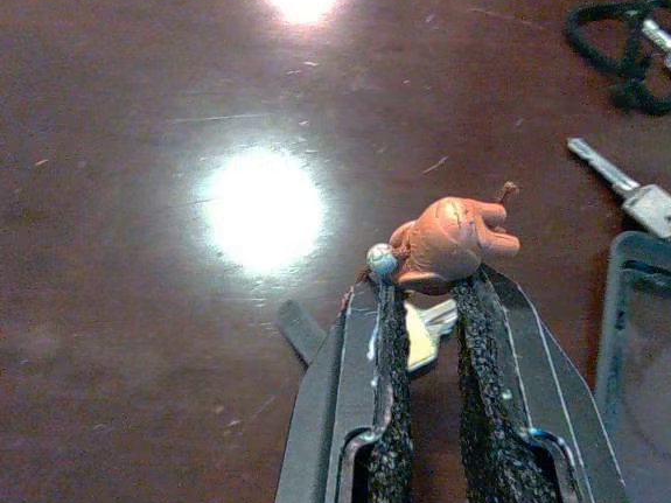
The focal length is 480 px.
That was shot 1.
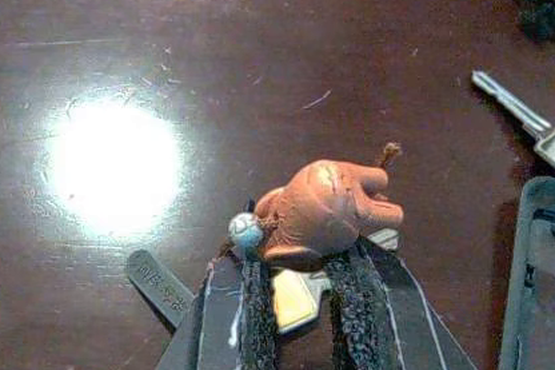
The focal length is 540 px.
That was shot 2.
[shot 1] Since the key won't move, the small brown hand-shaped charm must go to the right in the image to meet it.
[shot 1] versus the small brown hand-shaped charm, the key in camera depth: farther
